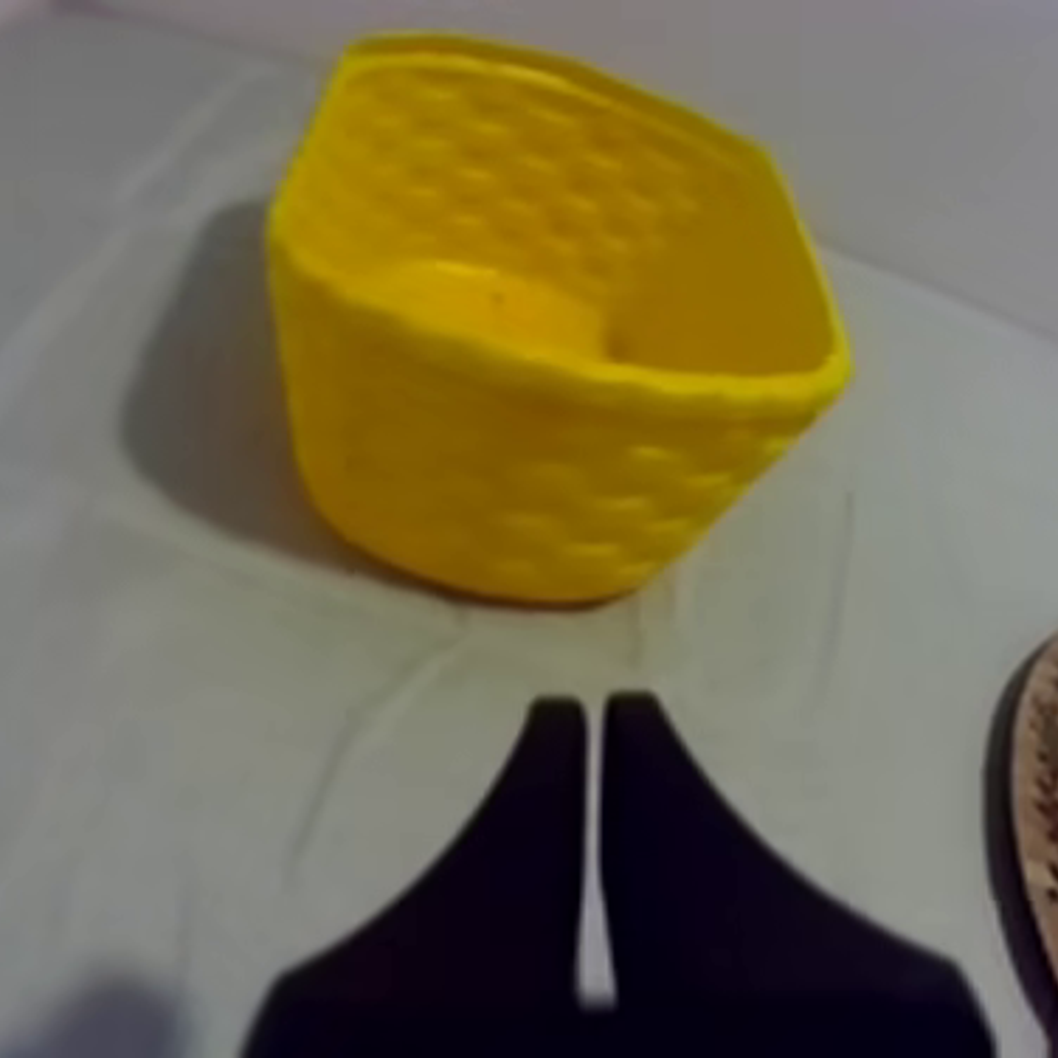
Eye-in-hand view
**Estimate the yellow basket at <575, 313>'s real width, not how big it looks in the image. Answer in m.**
0.178 meters.

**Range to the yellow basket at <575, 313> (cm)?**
52.7 centimeters.

